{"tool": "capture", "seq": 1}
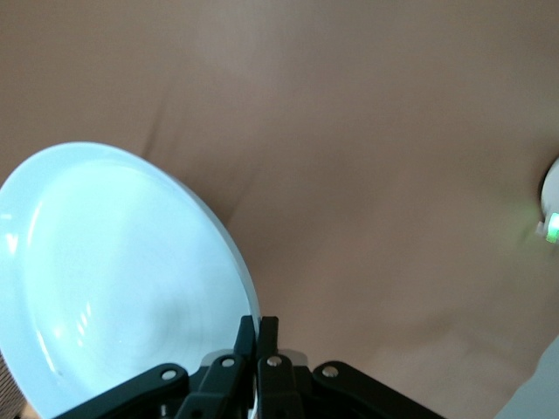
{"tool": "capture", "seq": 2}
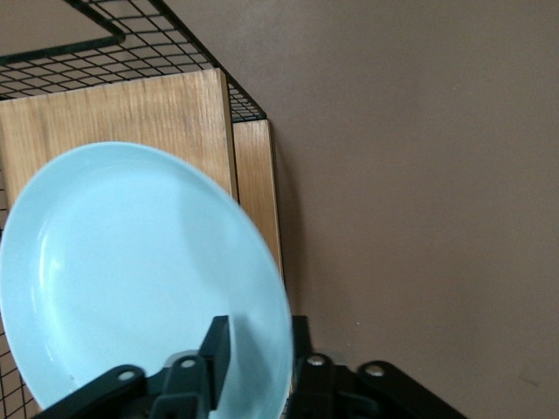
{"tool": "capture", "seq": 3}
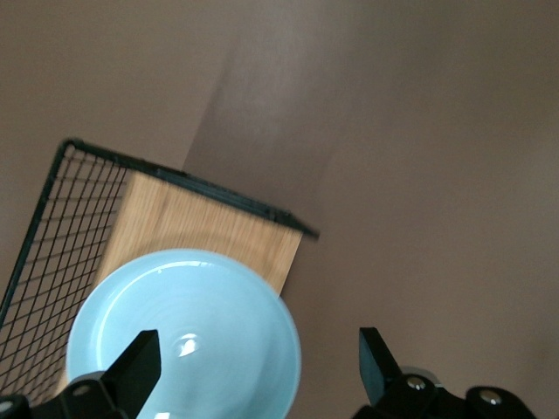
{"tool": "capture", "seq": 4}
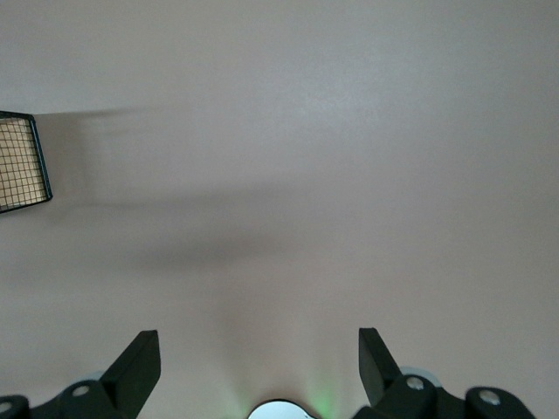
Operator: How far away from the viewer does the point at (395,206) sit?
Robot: 63.2 cm
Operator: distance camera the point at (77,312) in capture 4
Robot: 69.0 cm
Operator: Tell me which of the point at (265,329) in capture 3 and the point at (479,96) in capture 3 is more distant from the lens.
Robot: the point at (479,96) in capture 3
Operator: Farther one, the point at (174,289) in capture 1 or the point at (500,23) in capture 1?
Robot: the point at (500,23) in capture 1
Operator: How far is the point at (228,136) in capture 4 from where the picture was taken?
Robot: 60.9 cm
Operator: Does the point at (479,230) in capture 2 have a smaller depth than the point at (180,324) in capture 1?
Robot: no
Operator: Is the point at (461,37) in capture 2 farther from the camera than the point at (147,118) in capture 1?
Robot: no
